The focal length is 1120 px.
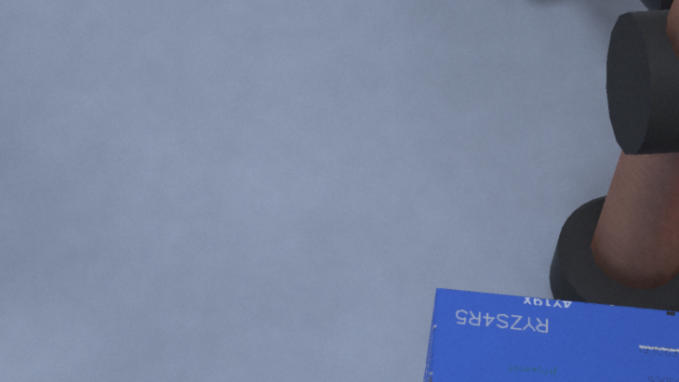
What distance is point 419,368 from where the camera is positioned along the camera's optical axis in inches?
22.05

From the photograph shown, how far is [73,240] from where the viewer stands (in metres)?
0.605

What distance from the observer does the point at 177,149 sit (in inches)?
25.34

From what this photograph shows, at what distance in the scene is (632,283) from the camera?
0.545 m

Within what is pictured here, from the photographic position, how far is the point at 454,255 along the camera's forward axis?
0.601 metres

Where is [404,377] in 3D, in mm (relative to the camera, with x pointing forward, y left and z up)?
(557, -32, -93)

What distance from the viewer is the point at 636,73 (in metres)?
0.446

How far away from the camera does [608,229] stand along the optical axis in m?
0.532

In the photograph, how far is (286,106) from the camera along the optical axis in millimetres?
664

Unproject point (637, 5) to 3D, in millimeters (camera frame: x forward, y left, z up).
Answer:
(717, -190, 119)

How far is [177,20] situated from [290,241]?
184mm

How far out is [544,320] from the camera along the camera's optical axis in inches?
15.18

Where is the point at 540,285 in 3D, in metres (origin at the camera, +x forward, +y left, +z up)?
(0.590, -0.106, -0.050)

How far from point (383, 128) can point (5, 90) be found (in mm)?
227
